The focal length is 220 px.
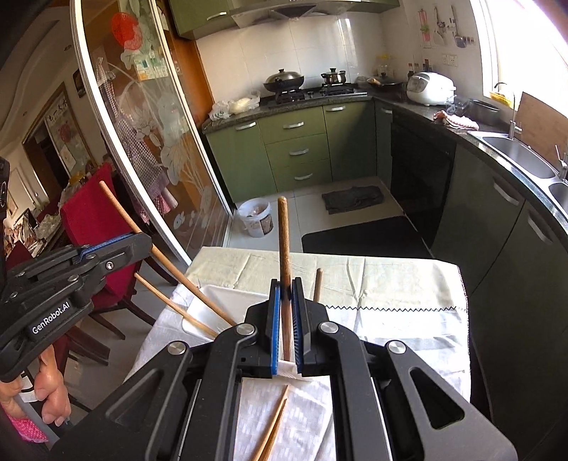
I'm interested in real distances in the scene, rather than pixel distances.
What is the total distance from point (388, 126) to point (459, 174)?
27.56 inches

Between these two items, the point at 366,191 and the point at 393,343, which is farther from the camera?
the point at 366,191

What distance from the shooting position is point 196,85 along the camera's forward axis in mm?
1391

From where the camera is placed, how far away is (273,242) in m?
1.547

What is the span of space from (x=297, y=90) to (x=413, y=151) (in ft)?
3.392

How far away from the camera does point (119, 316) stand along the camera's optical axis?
4.267 ft

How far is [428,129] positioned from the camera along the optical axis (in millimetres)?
784

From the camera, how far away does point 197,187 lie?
1306mm

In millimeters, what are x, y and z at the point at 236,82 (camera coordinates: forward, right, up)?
(1601, -407, 1367)

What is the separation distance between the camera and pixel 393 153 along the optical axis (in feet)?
4.127

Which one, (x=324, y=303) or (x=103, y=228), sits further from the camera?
(x=103, y=228)

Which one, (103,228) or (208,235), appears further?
(208,235)

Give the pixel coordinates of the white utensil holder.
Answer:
(238, 303)

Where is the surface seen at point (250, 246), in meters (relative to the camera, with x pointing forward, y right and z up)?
(1.570, -0.226, -0.087)

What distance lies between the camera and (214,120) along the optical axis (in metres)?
1.521

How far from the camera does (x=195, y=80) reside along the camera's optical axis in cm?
136.4

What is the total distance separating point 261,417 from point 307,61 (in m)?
2.205

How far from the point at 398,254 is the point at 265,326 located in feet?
4.262
